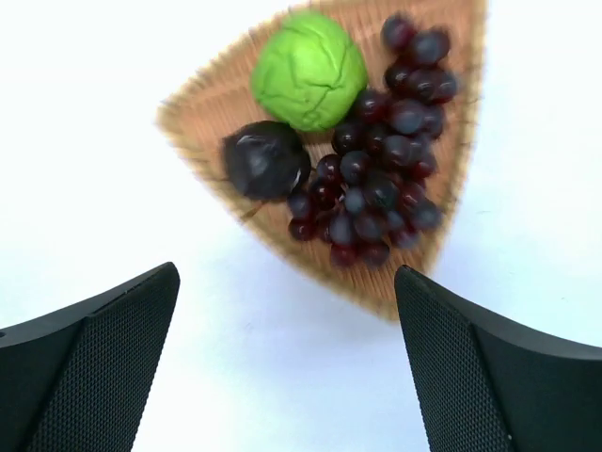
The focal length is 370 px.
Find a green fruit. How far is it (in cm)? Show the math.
Pixel: (310, 74)
Opposite edges: (278, 118), (341, 28)
Apparent size = √((341 − 278)² + (118 − 28)²) = 110 px
True size ≈ 7.2 cm
Depth = focal length × true size / apparent size = 370 × 7.2 / 110 = 24.2 cm
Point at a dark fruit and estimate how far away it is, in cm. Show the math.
Pixel: (356, 160)
Opposite edges: (349, 183), (359, 150)
Apparent size = √((359 − 349)² + (183 − 150)²) = 34 px
True size ≈ 2.4 cm
Depth = focal length × true size / apparent size = 370 × 2.4 / 34 = 26.1 cm
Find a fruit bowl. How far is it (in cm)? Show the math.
Pixel: (213, 104)
Opposite edges: (243, 37), (463, 181)
Apparent size = √((463 − 243)² + (181 − 37)²) = 263 px
True size ≈ 21.8 cm
Depth = focal length × true size / apparent size = 370 × 21.8 / 263 = 30.7 cm
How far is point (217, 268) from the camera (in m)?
0.35
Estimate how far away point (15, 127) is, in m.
0.35
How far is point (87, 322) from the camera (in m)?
0.09
